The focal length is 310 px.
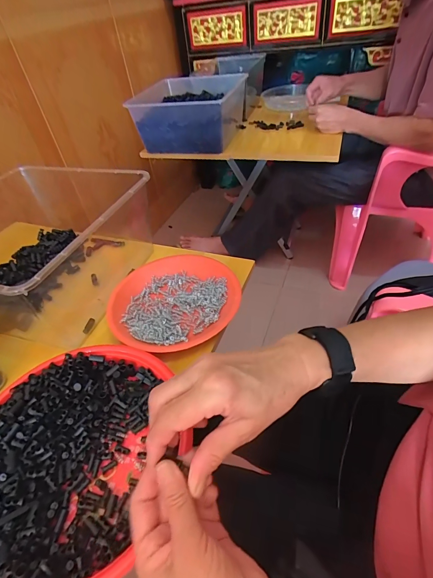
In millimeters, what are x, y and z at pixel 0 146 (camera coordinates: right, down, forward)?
(-561, -370, 813)

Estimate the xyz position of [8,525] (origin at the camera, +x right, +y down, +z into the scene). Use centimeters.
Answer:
(-18.3, 20.8, 27.6)

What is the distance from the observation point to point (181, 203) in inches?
72.24

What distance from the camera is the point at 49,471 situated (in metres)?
0.312

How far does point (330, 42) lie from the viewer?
131.7 centimetres

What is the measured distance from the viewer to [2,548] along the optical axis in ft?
0.868

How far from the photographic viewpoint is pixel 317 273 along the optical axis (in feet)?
4.086

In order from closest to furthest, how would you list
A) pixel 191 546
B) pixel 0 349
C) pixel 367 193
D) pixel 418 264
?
pixel 191 546, pixel 0 349, pixel 418 264, pixel 367 193

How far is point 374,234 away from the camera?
4.560 feet

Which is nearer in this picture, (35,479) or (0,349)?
(35,479)

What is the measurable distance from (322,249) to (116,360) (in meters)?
1.158

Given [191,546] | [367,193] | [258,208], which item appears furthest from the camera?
[258,208]

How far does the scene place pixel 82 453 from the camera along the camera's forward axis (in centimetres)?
32.3

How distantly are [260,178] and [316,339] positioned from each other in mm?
963

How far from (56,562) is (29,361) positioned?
25.3cm

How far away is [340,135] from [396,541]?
3.197ft

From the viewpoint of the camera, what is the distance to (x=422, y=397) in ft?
1.116

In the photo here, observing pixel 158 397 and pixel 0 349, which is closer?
pixel 158 397

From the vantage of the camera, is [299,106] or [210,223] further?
[210,223]

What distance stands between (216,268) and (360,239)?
0.733 metres

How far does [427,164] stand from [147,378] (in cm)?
89.0

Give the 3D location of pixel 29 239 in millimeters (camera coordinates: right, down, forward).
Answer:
(-420, -111, 705)

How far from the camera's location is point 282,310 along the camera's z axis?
1.127 m
